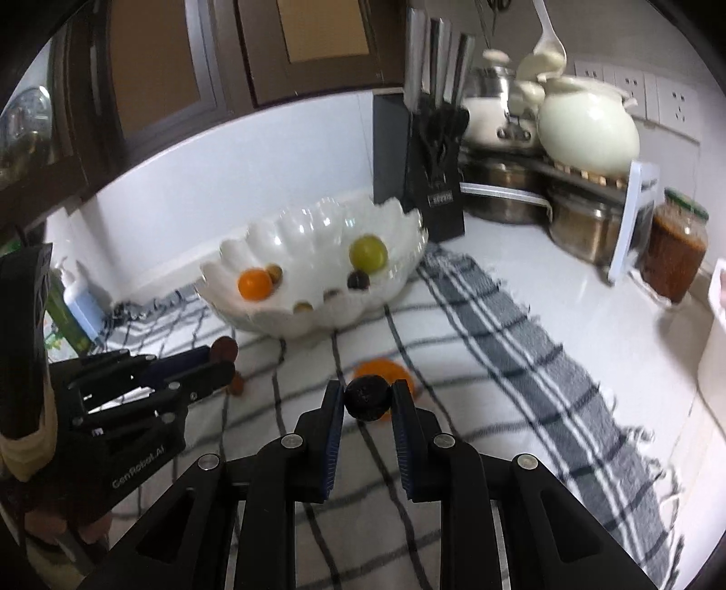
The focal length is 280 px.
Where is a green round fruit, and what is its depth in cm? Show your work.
Pixel: (369, 254)
Opposite edges: (359, 237), (376, 271)
Apparent size = √((376 - 359)² + (271 - 237)²) = 38 px
Physical size ≈ 4.5 cm
Distance = focal length · physical size / apparent size = 280 · 4.5 / 38 = 33.2 cm
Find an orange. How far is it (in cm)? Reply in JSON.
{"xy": [253, 283], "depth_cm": 31.9}
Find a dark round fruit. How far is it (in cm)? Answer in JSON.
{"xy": [366, 396], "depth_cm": 11.7}
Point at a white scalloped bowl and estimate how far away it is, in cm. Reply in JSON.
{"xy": [308, 242], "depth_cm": 41.5}
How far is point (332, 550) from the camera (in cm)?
12.6
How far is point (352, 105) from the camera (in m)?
0.390
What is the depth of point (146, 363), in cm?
13.4
